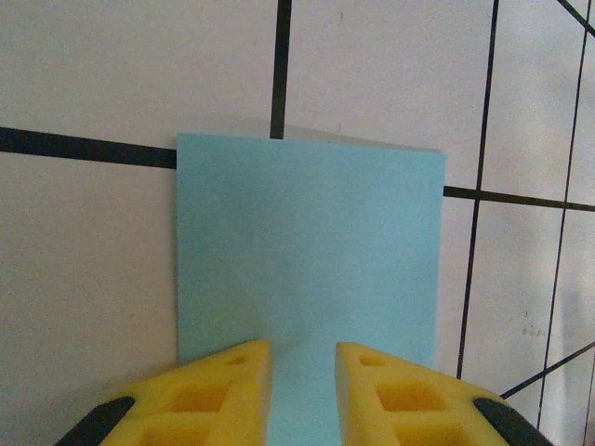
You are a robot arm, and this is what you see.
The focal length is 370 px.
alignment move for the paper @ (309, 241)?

0.2 cm right and 2.4 cm up should do it.

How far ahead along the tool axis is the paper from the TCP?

Still 1.8 cm.

